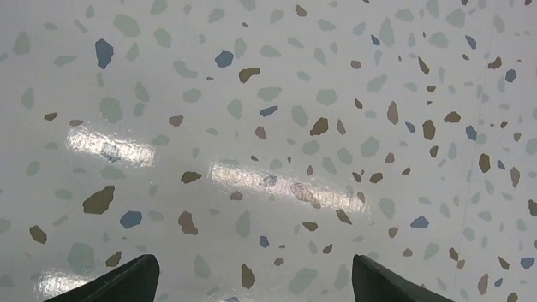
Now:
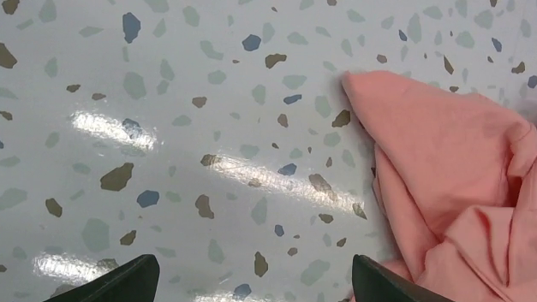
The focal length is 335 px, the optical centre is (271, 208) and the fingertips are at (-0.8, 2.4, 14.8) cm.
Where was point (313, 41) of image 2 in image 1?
[285, 53]
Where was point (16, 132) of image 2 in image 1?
out of view
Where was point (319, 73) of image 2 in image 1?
[294, 83]
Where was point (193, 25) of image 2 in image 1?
[165, 46]
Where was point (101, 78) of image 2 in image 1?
[77, 104]
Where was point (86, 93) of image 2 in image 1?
[64, 121]
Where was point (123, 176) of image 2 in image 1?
[105, 199]
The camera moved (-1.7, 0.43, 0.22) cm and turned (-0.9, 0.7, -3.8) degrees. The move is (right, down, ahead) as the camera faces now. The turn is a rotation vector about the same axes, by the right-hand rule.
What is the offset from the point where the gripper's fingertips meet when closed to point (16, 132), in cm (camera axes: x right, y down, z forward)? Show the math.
Match in image 1: out of view, so can't triangulate
Depth ≈ 21.9 cm
Right of the camera ≈ -16.9 cm
Down from the camera ≈ -5.0 cm
From the fingertips = (right, down, depth) - fingertips = (-16.9, -5.0, 21.9) - (-0.8, 2.4, 14.8) = (-16.1, -7.4, 7.1) cm
Between the fingers? no
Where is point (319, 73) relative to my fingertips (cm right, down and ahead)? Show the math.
Match in image 1: (294, 83)
Lens distortion: small
Corrected for the turn = (294, 83) rotated by (0.9, -0.7, 3.8) degrees = (298, 79)
Shift in x = 298 - 319 = -21 px
Pixels from centre = 298 - 271 = 27 px
Depth = (focal length · move right - pixels from centre · move ahead) / shift = (335 · (-1.7) - 27 · 0.22) / (-21) = (-569.5 - 5.94) / (-21) = -575.44 / (-21) = 27.4 cm
Right of the camera = (x - centre x) · depth / focal length = (319 - 271) · 27.4 / 335 = 3.9 cm
Down from the camera = (y - centre y) · depth / focal length = (73 - 208) · 27.4 / 335 = -11.0 cm
From the fingertips = (right, down, depth) - fingertips = (3.9, -11.0, 27.4) - (-0.8, 2.4, 14.8) = (4.7, -13.4, 12.6) cm
Between the fingers? no
